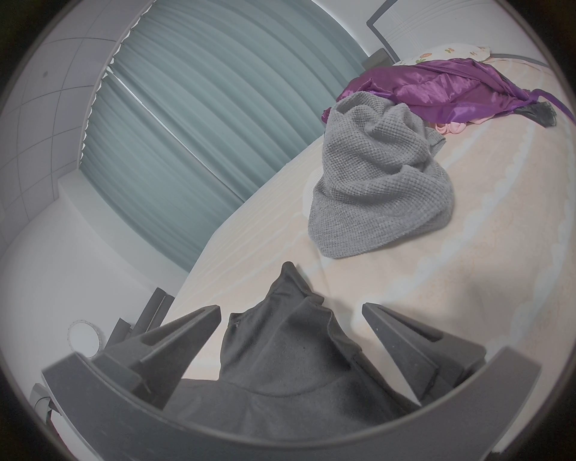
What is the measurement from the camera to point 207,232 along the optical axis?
168.6 centimetres

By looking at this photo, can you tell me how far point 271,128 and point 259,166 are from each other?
0.335 m

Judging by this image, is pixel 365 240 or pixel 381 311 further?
pixel 365 240

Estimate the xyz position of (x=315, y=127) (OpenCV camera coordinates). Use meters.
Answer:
(0.229, -0.816, 1.078)

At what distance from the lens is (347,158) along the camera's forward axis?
0.444 feet

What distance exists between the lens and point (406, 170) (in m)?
0.096

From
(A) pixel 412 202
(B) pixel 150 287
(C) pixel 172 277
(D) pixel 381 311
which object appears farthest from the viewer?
(C) pixel 172 277

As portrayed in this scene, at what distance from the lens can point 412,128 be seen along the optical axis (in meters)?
0.127

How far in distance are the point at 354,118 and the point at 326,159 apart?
0.182 ft

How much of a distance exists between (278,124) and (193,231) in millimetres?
1483

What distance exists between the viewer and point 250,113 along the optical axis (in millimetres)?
1029

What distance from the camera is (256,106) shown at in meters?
1.000

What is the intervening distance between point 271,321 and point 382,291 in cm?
11.6

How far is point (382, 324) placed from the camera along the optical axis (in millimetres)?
66

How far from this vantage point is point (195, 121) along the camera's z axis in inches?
40.89

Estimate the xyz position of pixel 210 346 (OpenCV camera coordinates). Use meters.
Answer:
(-0.129, 0.195, 0.207)

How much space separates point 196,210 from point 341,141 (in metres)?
1.742

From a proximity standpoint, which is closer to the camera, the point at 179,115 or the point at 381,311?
the point at 381,311

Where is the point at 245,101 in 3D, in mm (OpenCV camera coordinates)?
(-326, -1009, 975)

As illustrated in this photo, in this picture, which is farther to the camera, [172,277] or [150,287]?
[172,277]

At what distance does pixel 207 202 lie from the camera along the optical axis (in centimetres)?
146.7

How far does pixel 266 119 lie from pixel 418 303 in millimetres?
1369

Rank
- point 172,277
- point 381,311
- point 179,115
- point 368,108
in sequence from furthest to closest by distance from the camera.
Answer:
point 172,277 > point 179,115 > point 368,108 > point 381,311
